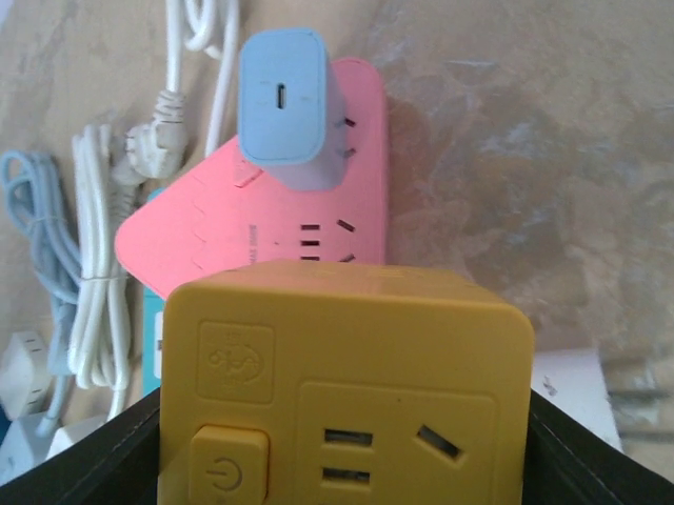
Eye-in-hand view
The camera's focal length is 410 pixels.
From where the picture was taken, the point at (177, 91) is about 23 centimetres away.
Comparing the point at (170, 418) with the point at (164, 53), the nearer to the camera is the point at (170, 418).
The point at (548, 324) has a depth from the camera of 15 centimetres.
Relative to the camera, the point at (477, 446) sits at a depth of 6 centimetres.
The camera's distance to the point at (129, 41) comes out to 30 centimetres.
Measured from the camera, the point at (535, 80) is 16 centimetres away.
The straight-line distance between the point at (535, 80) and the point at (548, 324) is 9 centimetres.
